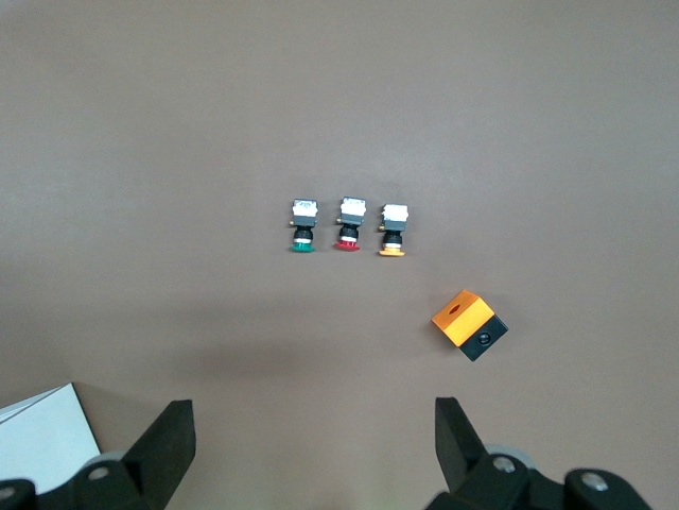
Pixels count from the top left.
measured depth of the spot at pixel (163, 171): 63.0 cm.
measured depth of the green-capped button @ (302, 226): 62.1 cm.
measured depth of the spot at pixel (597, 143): 63.8 cm.
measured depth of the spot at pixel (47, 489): 54.1 cm.
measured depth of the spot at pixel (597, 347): 66.6 cm.
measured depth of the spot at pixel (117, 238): 63.7 cm.
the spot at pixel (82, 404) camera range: 65.9 cm.
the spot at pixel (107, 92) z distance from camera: 61.9 cm.
